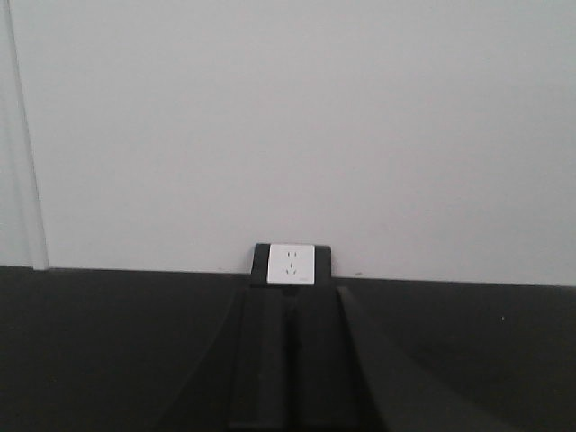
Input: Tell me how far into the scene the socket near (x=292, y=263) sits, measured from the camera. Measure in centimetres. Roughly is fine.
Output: about 82 centimetres
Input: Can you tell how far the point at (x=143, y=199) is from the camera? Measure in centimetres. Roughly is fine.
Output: about 86 centimetres
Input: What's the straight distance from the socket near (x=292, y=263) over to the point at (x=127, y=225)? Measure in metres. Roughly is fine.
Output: about 0.33 metres
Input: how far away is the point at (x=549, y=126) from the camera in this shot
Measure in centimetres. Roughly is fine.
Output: about 78 centimetres
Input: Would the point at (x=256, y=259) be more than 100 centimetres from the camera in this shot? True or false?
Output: false
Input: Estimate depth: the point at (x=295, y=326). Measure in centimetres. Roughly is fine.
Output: about 10 centimetres
